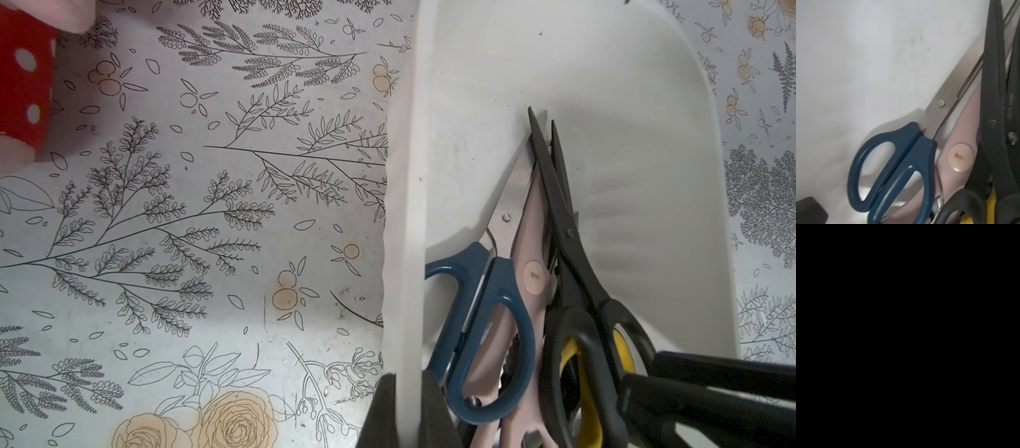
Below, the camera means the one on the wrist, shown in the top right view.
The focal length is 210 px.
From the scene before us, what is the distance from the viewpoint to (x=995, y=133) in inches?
4.21

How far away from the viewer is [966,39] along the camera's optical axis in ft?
0.448

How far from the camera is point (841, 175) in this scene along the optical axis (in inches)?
6.33

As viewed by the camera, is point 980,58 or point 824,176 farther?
point 824,176

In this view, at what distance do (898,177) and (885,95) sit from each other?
0.179 feet

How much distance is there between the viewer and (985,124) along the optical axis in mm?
111

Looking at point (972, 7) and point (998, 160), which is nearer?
point (998, 160)

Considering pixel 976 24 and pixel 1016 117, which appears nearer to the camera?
pixel 1016 117

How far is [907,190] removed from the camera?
0.147 m

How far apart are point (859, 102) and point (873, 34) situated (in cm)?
4.4

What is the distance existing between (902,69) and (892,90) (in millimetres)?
15

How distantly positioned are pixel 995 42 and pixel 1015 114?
39mm

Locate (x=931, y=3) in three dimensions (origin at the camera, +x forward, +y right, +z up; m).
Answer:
(0.147, 0.017, 0.064)

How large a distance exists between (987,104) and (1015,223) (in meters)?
0.060

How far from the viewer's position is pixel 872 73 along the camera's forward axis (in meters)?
0.162

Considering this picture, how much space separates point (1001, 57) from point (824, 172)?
128 millimetres

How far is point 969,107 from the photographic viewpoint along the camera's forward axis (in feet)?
0.413

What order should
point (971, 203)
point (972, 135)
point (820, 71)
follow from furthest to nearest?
1. point (820, 71)
2. point (972, 135)
3. point (971, 203)

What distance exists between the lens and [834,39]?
15.2cm

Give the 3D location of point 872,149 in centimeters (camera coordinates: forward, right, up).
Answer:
(15.5, -2.3, -2.5)

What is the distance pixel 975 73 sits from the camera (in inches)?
5.14

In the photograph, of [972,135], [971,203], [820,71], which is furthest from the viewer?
[820,71]

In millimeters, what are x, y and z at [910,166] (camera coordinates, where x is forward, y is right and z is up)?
(135, 2, -32)
